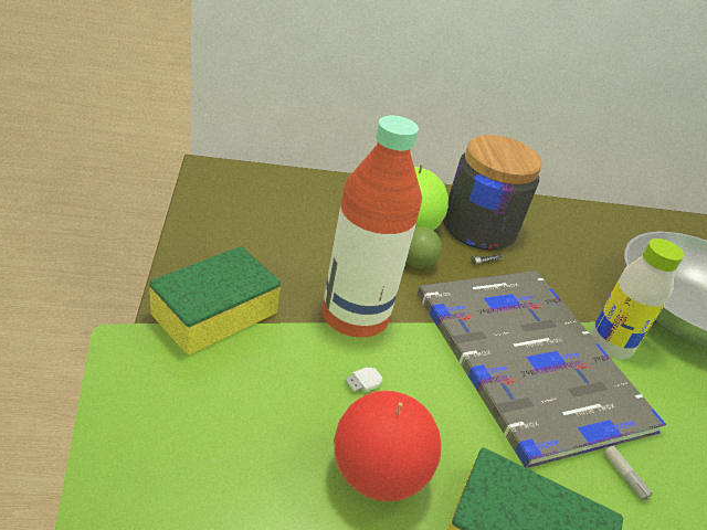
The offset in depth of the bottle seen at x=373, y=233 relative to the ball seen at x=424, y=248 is -13.7 cm.
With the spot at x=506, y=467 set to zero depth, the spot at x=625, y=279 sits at 11.3 cm.
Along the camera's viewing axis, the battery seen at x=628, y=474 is 49.8 cm out.
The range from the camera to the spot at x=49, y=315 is 176.3 cm.
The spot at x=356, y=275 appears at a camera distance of 53.6 cm.
